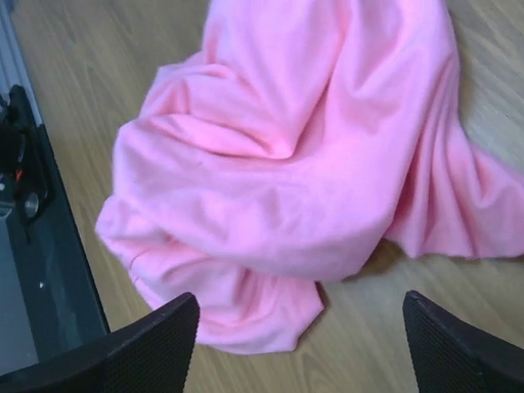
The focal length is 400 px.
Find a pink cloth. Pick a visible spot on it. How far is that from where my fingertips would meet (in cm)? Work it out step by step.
Where the fingertips would meet: at (298, 301), depth ≈ 14.9 cm
Pink cloth: at (306, 140), depth ≈ 26.6 cm
Ahead = object depth - fingertip depth = 26.6 - 14.9 = 11.7 cm
Right of the fingertips ≈ 0.0 cm
Down from the fingertips ≈ -9.0 cm
Distance = √(ahead² + right² + down²) = √(11.7² + 0.0² + (-9.0)²) = 14.8 cm
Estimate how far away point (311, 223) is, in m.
0.223
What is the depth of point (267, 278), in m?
0.285
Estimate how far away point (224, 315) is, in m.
0.297
